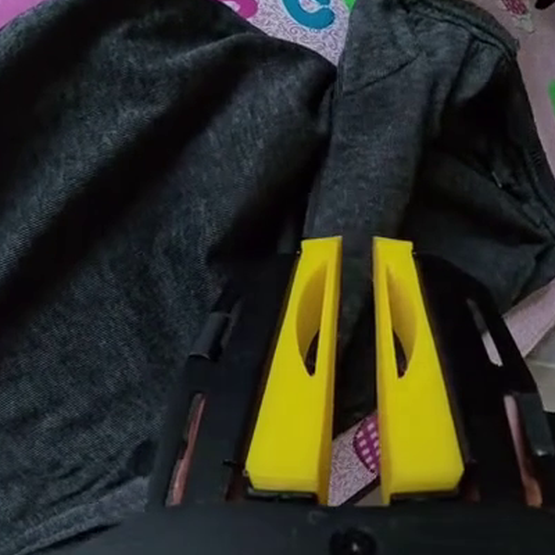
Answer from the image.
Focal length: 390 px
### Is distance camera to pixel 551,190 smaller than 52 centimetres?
Yes.

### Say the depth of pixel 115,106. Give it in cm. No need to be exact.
Close to 17 centimetres.

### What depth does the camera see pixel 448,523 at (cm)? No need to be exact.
I'd say 5 centimetres.

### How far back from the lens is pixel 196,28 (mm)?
Approximately 184 millimetres.

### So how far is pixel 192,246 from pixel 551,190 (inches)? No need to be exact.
Roughly 13 inches.

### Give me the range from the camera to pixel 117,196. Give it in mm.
The camera is 184 millimetres from pixel 117,196.

